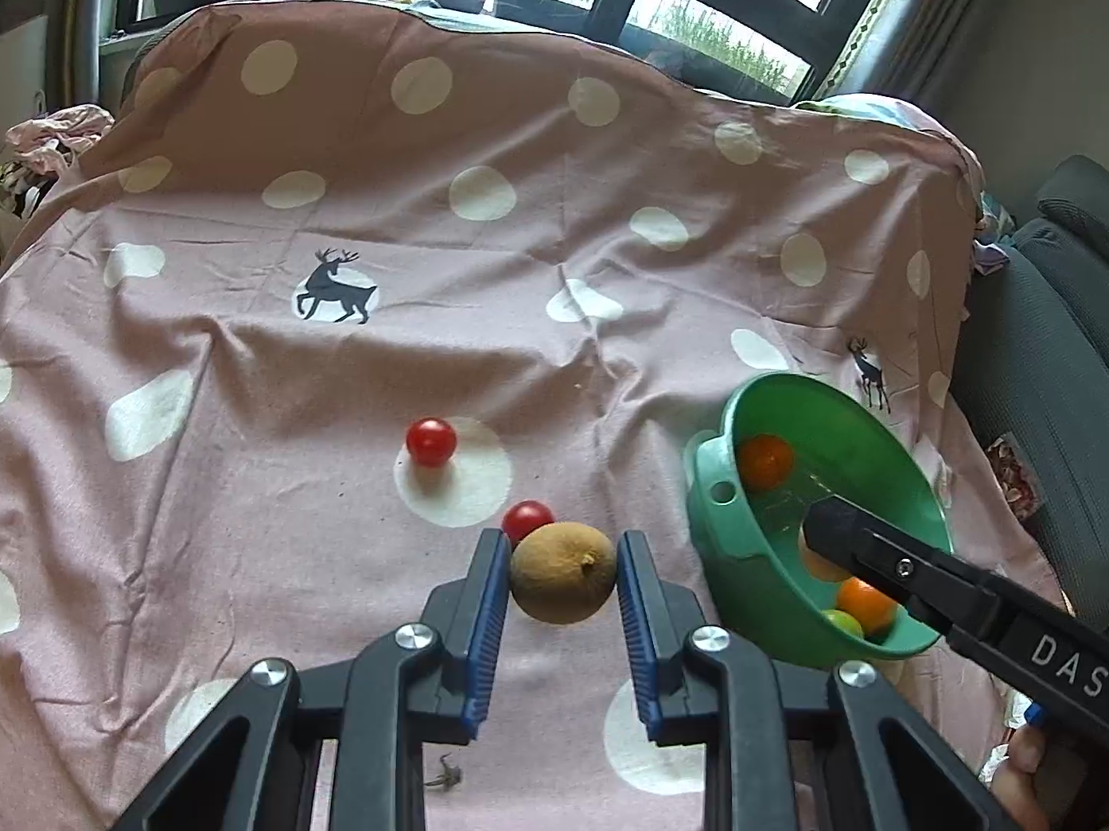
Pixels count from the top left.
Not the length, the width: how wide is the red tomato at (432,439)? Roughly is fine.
29 millimeters.

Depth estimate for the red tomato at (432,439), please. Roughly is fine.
261 millimeters.

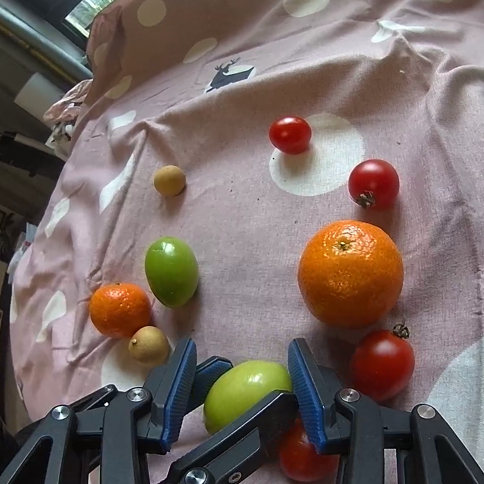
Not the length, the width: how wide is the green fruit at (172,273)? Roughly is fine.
32 millimeters.

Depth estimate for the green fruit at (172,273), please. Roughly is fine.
152 millimeters.

